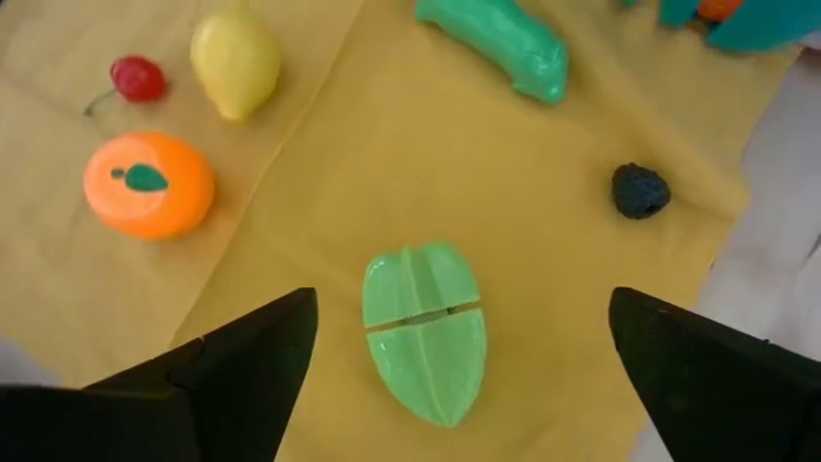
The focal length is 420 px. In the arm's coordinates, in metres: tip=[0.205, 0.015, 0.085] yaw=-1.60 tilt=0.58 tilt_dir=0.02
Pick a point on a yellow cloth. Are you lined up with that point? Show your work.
Yellow cloth: pixel (384, 167)
Where the gripper would land: (445, 317)
Offset right in the picture ≈ -0.029 m
Offset up in the picture ≈ 0.079 m
Picture right, in the arm's axes = (cos(yaw), sin(yaw)) = (cos(-1.60), sin(-1.60)) = (-0.029, -1.000)
Picture up, in the arm's axes = (-sin(yaw), cos(yaw)) = (1.000, -0.029)
Move = offset right * picture right + offset up * picture up = -0.029 * (-0.029, -1.000) + 0.079 * (1.000, -0.029) = (0.080, 0.027) m
New position = tip + move = (0.205, 0.015) + (0.080, 0.027) = (0.285, 0.042) m
Distance to move = sqrt(0.080^2 + 0.027^2) = 0.084 m
Lined up (within 0.02 m)? 0.084 >= 0.02, so no
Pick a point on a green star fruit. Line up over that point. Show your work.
Green star fruit: pixel (426, 335)
Where the gripper would land: (445, 317)
Offset right in the picture ≈ -0.008 m
Offset up in the picture ≈ -0.007 m
Picture right, in the arm's axes = (cos(yaw), sin(yaw)) = (cos(-1.60), sin(-1.60)) = (-0.029, -1.000)
Picture up, in the arm's axes = (-sin(yaw), cos(yaw)) = (1.000, -0.029)
Move = offset right * picture right + offset up * picture up = -0.008 * (-0.029, -1.000) + (-0.007) * (1.000, -0.029) = (-0.007, 0.008) m
New position = tip + move = (0.205, 0.015) + (-0.007, 0.008) = (0.198, 0.023) m
Distance to move = sqrt((-0.007)^2 + 0.008^2) = 0.011 m
Lined up to begin with (within 0.02 m)? 0.011 < 0.02, so yes
